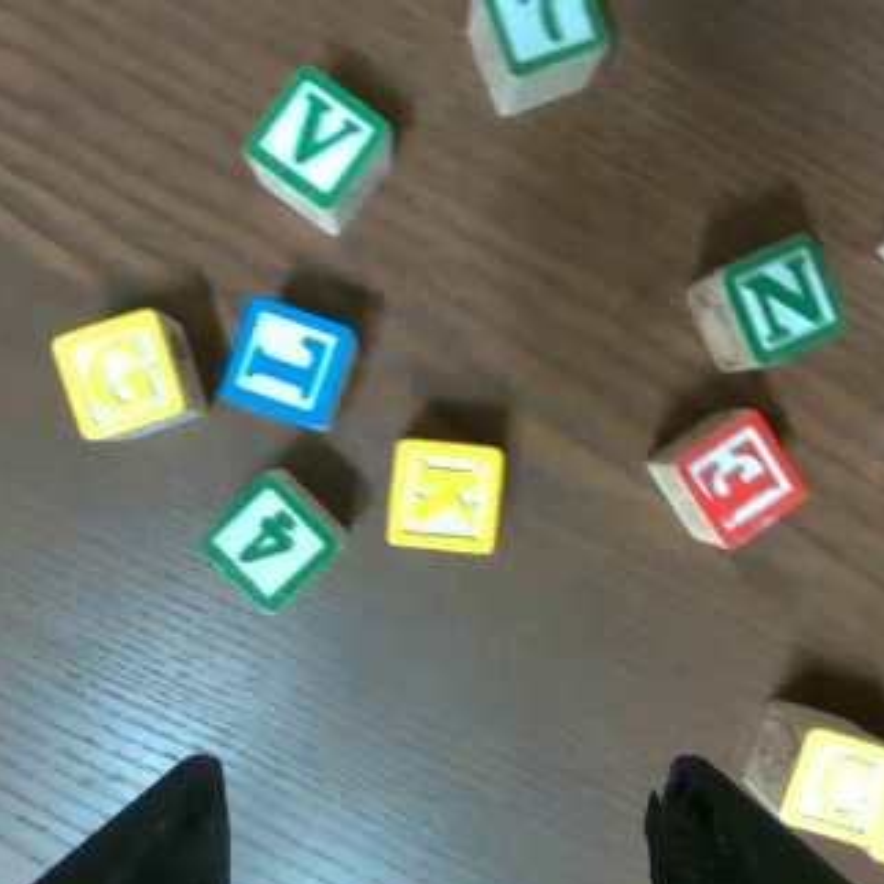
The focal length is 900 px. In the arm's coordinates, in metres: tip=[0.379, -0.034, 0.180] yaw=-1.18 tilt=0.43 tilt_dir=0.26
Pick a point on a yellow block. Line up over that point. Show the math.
Yellow block: pixel (443, 517)
Going straight down, the gripper lands at: (395, 582)
Gap right in the image ≈ 0.013 m
Gap up in the image ≈ 0.023 m
Image right, in the arm's axes = (cos(yaw), sin(yaw)) = (cos(-1.18), sin(-1.18)) = (0.381, -0.925)
Image up, in the arm's axes = (-sin(yaw), cos(yaw)) = (0.925, 0.381)
Move = gap right · image right + gap up · image up = 0.013 · (0.381, -0.925) + 0.023 · (0.925, 0.381) = (0.026, -0.003) m
Target = tip + move = (0.379, -0.034) + (0.026, -0.003) = (0.405, -0.037) m
Distance to move = √(0.026² + (-0.003)²) = 0.026 m
Already lined up (within 0.02 m)? 0.026 ≥ 0.02, so no
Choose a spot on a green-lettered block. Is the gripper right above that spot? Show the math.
Green-lettered block: pixel (273, 544)
Going straight down, the gripper lands at: (395, 582)
Gap right in the image ≈ -0.034 m
Gap up in the image ≈ 0.014 m
Image right, in the arm's axes = (cos(yaw), sin(yaw)) = (cos(-1.18), sin(-1.18)) = (0.381, -0.925)
Image up, in the arm's axes = (-sin(yaw), cos(yaw)) = (0.925, 0.381)
Move = gap right · image right + gap up · image up = -0.034 · (0.381, -0.925) + 0.014 · (0.925, 0.381) = (0.000, 0.037) m
Target = tip + move = (0.379, -0.034) + (0.000, 0.037) = (0.379, 0.003) m
Distance to move = √(0.000² + 0.037²) = 0.037 m
Lined up (within 0.02 m)? 0.037 ≥ 0.02, so no
